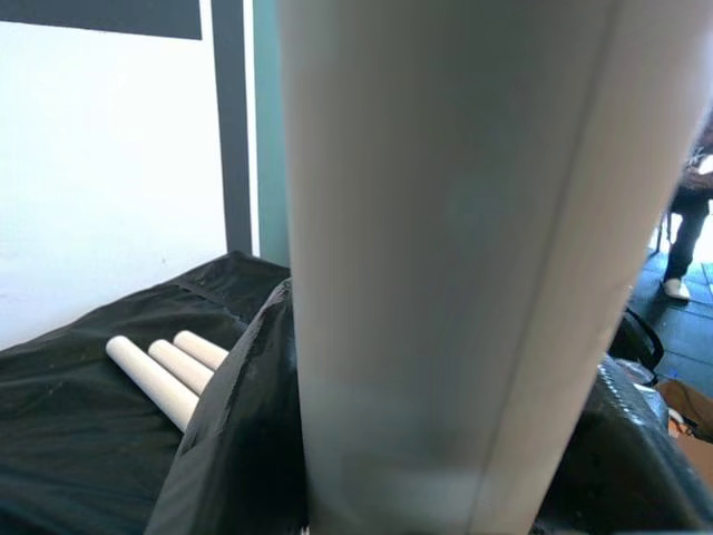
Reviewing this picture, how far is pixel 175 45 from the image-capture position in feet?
2.23

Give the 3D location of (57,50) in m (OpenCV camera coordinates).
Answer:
(-0.372, -0.267, 0.541)

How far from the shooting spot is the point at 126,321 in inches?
23.31

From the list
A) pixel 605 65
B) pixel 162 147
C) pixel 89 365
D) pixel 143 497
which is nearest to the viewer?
pixel 605 65

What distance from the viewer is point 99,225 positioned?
0.64 metres

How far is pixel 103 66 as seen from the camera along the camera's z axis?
1.946 ft

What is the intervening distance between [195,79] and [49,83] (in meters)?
0.23

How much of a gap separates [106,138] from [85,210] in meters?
0.10

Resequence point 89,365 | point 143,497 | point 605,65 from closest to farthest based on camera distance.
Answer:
point 605,65, point 143,497, point 89,365

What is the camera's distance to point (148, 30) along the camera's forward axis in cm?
63.7

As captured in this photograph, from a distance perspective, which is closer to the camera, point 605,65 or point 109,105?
point 605,65

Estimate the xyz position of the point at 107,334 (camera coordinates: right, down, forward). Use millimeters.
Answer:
(-319, 85, 558)

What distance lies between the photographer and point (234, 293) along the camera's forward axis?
2.249ft

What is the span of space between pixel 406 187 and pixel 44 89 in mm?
662

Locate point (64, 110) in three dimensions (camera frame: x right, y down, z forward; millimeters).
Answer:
(-378, -200, 563)

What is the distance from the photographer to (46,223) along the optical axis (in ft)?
1.89

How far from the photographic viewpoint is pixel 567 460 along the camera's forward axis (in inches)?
2.40

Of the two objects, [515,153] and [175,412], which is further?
[175,412]

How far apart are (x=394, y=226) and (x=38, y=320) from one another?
707 millimetres

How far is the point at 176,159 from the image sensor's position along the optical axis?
73.7 centimetres

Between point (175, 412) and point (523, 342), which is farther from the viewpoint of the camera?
point (175, 412)

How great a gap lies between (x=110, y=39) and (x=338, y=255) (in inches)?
27.78

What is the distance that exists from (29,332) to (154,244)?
0.720ft
